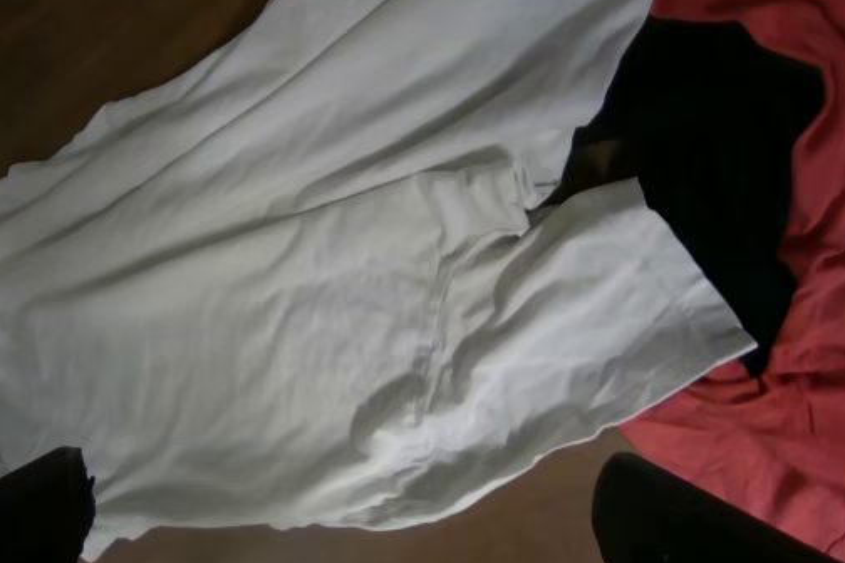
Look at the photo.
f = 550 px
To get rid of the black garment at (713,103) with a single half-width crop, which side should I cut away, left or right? Right.
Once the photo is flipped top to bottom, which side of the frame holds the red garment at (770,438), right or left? Right.
